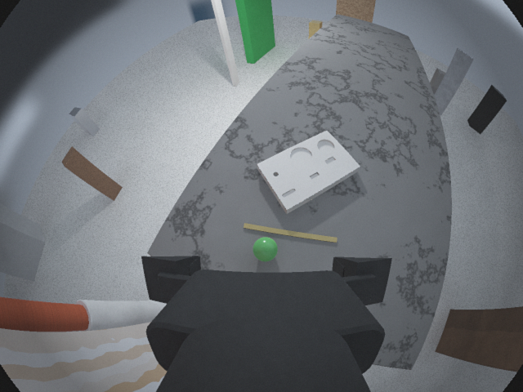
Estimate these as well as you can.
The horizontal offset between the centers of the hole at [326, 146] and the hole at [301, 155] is 2.3 inches.
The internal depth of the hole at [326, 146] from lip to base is 0.2 inches.
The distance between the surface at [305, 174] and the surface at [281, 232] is 4.4 inches.
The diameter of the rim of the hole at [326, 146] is 1.4 inches.
